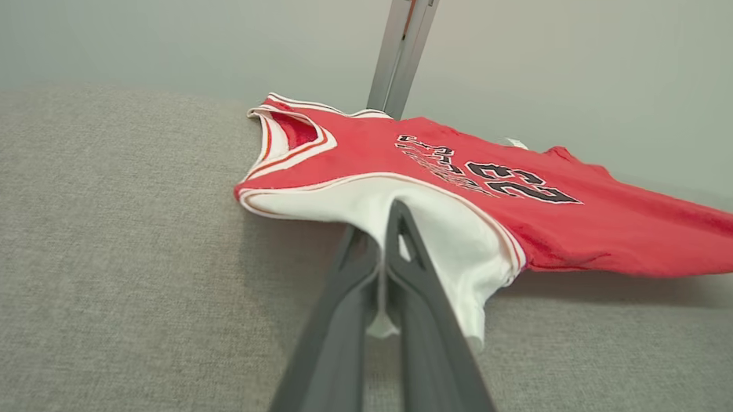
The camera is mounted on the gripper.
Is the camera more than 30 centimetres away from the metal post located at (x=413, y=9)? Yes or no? Yes
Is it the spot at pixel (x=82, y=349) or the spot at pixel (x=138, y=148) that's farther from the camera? The spot at pixel (x=138, y=148)
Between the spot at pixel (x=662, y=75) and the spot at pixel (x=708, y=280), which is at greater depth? The spot at pixel (x=662, y=75)
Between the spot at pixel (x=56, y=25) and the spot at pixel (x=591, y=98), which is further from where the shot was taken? The spot at pixel (x=591, y=98)
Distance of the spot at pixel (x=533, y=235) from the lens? 23.3 centimetres
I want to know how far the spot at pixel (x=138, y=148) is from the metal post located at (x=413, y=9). 51.8 centimetres
